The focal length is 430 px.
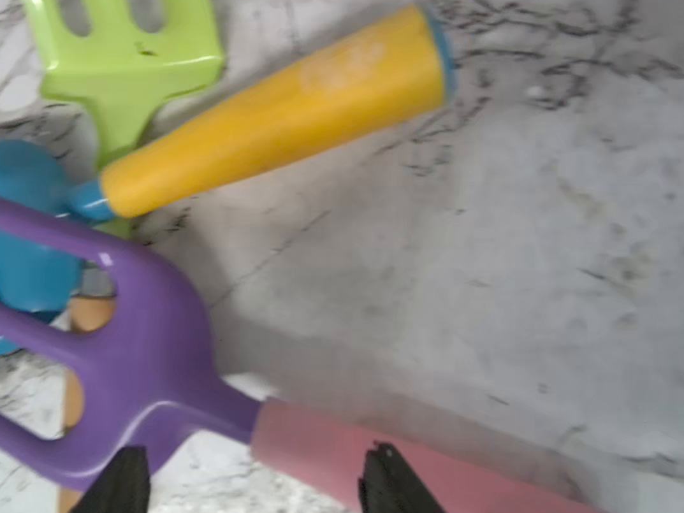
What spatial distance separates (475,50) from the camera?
0.478ft

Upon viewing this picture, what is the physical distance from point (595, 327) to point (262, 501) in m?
0.116

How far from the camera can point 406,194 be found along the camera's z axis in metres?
0.146

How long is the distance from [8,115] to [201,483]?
6.14 inches

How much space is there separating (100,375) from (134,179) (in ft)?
0.182

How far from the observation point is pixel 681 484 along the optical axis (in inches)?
5.71

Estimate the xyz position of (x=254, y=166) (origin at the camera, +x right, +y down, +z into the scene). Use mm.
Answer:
(-26, -25, 121)

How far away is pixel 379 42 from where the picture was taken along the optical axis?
0.109m

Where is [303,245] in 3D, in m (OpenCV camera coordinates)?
(-0.014, -0.004, 0.147)

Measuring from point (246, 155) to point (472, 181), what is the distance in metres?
0.073

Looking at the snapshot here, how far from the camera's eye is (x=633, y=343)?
0.145m

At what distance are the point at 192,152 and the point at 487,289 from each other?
0.323ft

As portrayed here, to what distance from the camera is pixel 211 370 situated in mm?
126

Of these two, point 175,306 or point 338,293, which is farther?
point 338,293

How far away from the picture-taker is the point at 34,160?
5.17 inches

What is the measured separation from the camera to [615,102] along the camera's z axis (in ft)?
0.475

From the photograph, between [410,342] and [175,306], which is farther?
[410,342]

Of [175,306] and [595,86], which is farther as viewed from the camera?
[595,86]

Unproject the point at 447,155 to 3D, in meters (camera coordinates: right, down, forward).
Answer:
(0.032, -0.031, 0.146)

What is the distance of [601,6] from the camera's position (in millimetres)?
145
